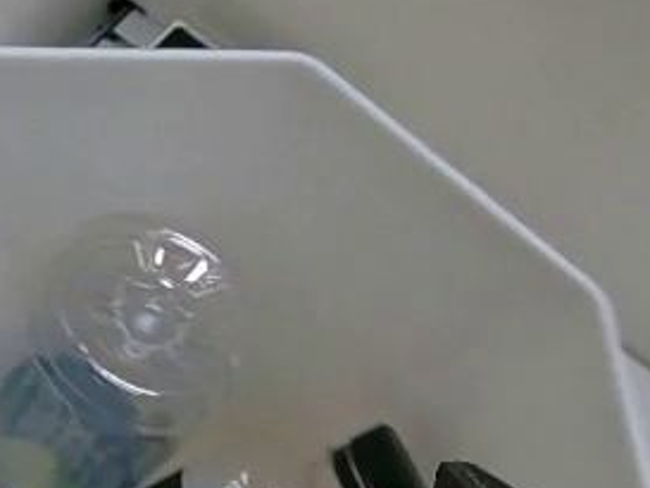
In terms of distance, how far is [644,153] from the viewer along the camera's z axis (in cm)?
46.6

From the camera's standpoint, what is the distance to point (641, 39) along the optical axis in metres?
0.431

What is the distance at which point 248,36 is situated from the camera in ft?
1.811

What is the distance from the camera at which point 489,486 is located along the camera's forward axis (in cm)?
12.9

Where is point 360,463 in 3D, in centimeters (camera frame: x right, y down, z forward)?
(1.0, 6.3, 26.7)

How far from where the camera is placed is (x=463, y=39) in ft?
1.567

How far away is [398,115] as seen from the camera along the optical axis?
0.533 m

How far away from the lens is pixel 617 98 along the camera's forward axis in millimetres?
454

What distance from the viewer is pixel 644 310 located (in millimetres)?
532

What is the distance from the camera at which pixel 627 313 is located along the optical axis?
540 mm
